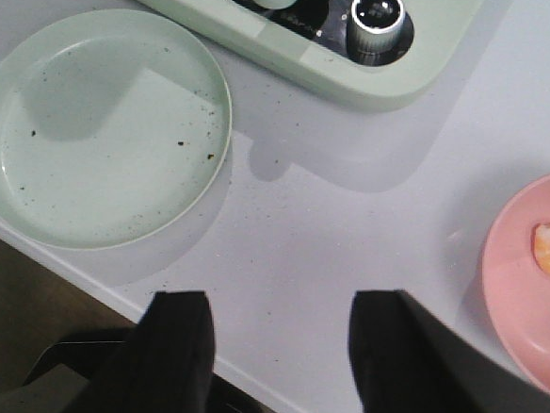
extra camera distance the surface at (x=327, y=171) compared to the surface at (x=137, y=337)	24.0 cm
distance camera to the surface at (x=5, y=341)	117.8 cm
the surface at (x=61, y=250) to the surface at (x=372, y=351) depth separation	23.0 cm
